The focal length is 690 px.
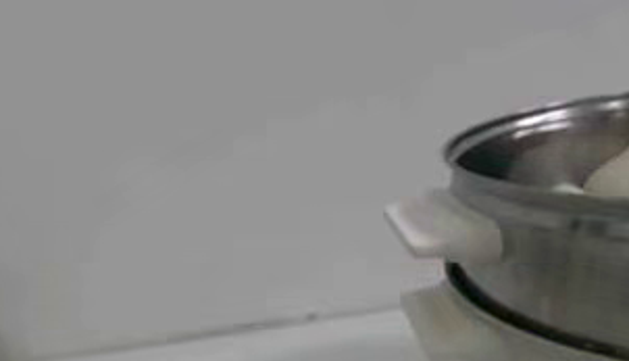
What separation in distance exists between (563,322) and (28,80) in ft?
1.728

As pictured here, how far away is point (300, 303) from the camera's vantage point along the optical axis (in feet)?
2.397

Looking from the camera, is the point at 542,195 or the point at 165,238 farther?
the point at 165,238

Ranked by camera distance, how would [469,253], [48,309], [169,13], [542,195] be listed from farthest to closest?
[48,309] > [169,13] > [469,253] > [542,195]

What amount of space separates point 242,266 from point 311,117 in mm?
168

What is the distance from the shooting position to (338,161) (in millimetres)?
702

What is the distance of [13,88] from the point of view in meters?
0.641

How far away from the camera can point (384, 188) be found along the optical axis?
2.347 feet

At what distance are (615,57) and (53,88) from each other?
54.9 centimetres

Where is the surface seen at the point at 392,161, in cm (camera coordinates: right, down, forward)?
(7.6, -1.7, 71.0)

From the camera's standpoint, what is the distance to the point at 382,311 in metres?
0.733

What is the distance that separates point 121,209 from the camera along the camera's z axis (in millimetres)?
682

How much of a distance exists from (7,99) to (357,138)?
0.344m

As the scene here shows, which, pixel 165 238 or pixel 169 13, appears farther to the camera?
pixel 165 238

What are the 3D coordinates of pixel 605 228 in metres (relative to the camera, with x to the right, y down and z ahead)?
(0.120, 0.021, 0.299)

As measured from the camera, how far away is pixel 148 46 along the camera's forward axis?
25.65 inches

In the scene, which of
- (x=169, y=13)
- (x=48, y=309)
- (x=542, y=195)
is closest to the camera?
(x=542, y=195)

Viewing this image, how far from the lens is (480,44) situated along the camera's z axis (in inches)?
27.44

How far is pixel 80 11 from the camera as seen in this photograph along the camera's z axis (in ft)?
2.084

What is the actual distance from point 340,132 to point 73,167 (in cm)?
26.8

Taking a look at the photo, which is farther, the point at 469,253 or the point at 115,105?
the point at 115,105

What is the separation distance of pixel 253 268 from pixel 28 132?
0.264 m

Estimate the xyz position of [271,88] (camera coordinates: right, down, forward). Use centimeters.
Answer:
(-4.4, -8.8, 67.7)
